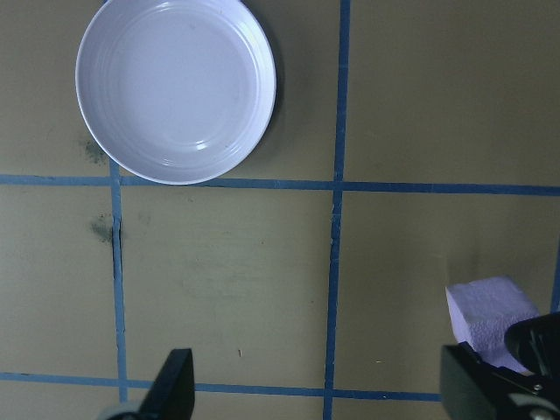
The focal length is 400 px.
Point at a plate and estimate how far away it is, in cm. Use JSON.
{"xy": [176, 76], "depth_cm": 41.6}
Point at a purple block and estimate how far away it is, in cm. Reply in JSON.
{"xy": [485, 306], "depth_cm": 33.9}
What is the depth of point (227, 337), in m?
0.459
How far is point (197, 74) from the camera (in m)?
0.415
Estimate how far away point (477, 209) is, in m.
0.424
